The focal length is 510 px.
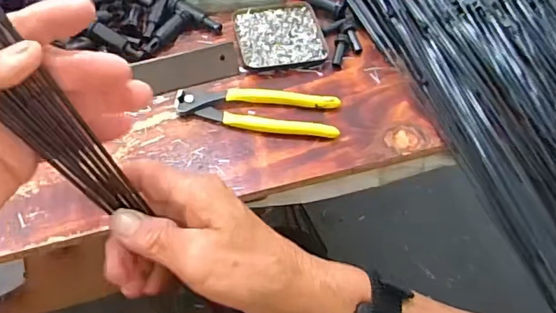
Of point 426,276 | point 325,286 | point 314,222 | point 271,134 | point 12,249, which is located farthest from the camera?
point 314,222

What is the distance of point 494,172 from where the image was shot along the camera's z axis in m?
0.494

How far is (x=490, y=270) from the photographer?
3.651 feet

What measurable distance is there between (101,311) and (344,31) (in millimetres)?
864

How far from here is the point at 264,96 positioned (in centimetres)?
53.1

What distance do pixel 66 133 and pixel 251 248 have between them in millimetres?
118

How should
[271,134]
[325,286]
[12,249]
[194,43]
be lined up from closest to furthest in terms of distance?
[325,286] < [12,249] < [271,134] < [194,43]

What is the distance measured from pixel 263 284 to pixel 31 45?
0.166 m

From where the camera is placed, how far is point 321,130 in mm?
514

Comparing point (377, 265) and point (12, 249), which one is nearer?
point (12, 249)

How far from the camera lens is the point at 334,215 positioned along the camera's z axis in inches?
48.90

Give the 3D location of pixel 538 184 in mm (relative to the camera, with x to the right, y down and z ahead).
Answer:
(247, 27, 484)

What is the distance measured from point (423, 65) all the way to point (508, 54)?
0.087 metres

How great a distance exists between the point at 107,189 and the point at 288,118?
270 millimetres

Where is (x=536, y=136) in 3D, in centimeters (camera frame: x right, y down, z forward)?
(25.3, -2.0, 49.8)

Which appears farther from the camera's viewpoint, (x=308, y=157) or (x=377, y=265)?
(x=377, y=265)

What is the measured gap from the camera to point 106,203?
0.965 feet

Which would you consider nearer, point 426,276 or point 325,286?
point 325,286

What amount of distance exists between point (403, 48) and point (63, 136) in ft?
1.323

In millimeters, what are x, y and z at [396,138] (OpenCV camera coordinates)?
(122, -19, 521)

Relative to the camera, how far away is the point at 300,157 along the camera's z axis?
19.84 inches

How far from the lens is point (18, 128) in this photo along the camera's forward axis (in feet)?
0.863

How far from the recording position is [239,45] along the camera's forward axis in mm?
570
